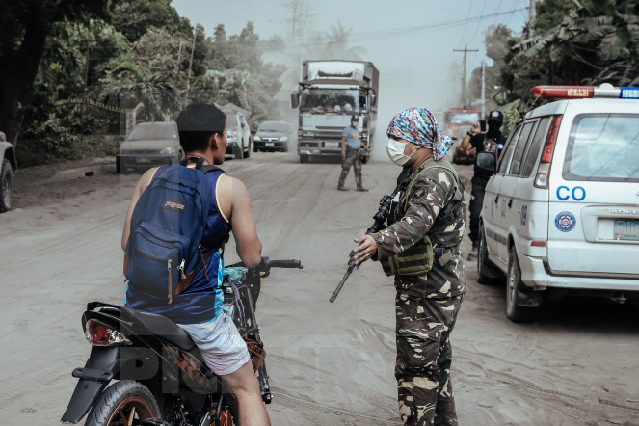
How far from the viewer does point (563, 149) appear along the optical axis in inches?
307

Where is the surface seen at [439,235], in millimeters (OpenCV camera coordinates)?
(616, 117, 4714)

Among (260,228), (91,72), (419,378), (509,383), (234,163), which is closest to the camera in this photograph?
(419,378)

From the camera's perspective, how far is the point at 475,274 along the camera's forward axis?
1141 centimetres

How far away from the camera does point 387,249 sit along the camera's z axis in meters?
4.36

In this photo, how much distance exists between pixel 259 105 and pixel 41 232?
48823mm

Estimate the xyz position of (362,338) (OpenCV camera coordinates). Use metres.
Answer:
(0.36, 1.07, 7.71)

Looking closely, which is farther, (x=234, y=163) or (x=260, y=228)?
(x=234, y=163)

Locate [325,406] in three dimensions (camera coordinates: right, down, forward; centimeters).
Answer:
(3, 124, 577)

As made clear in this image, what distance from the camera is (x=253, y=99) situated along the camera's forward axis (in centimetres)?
6075

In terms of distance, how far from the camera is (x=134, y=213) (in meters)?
3.82

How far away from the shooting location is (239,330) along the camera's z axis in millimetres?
4441

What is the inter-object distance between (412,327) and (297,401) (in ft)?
4.97

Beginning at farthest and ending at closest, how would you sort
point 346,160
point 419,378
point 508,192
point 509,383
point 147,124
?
point 147,124
point 346,160
point 508,192
point 509,383
point 419,378

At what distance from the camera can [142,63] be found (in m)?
45.0

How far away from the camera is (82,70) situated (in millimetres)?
39848

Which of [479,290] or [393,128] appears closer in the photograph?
[393,128]

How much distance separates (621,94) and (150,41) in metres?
39.5

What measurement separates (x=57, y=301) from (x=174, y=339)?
528cm

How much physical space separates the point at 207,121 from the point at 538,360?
4199mm

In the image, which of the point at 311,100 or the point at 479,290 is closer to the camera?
the point at 479,290

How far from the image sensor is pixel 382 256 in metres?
4.43

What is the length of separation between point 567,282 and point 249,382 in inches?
170
